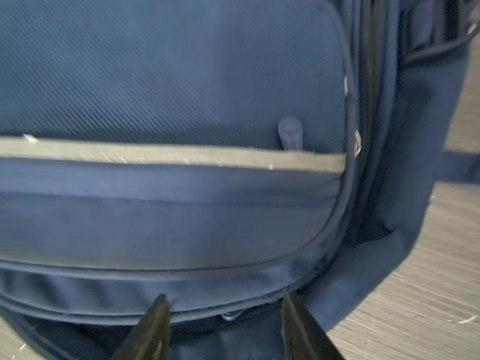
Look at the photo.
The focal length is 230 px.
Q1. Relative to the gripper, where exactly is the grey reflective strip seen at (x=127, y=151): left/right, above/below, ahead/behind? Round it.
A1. 5 centimeters left, 5 centimeters up and 4 centimeters forward, relative to the hand.

